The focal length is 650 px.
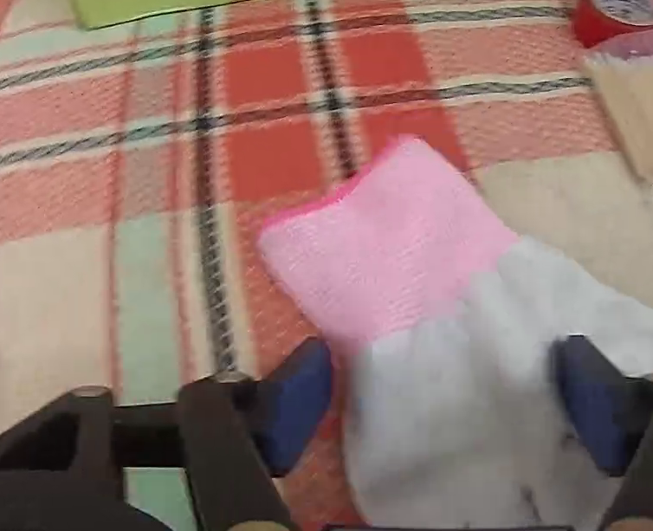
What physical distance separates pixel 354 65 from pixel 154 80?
3.32 inches

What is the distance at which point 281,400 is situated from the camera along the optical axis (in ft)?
0.381

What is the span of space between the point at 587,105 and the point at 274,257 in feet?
0.461

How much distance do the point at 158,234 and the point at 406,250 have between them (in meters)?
0.086

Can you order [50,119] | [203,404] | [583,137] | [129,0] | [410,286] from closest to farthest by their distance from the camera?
1. [203,404]
2. [410,286]
3. [583,137]
4. [50,119]
5. [129,0]

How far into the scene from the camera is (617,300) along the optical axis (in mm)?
168

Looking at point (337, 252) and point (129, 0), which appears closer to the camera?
point (337, 252)

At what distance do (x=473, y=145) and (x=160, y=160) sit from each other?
0.114 m

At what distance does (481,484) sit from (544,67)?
0.183 meters

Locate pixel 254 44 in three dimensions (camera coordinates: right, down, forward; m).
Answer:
(-0.033, -0.093, 0.265)

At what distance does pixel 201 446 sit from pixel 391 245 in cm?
10.0

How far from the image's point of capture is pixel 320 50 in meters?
0.261

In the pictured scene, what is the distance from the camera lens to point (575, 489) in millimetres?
130

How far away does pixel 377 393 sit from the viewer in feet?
0.507

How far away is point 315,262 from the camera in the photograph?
180 mm

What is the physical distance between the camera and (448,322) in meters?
0.163

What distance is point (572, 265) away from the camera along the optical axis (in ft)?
0.575

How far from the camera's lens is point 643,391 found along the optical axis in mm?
104

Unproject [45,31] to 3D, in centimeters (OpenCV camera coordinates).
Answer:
(-14.4, -10.9, 28.4)

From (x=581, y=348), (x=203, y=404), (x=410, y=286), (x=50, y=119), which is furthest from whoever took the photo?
(x=50, y=119)

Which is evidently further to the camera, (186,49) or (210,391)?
(186,49)

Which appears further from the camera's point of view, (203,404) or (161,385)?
(161,385)

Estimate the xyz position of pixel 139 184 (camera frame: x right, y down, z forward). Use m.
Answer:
(-0.067, -0.027, 0.223)
